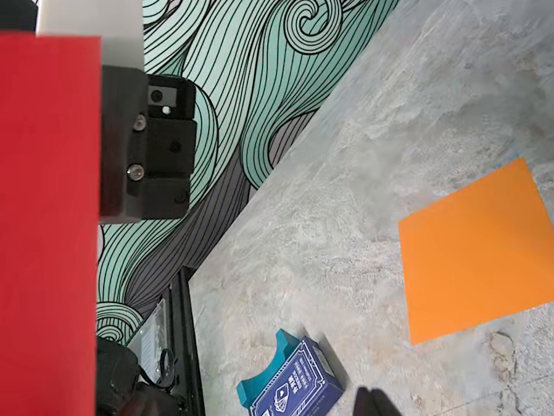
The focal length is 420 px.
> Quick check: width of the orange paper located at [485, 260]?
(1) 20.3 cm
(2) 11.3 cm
(2) 11.3 cm
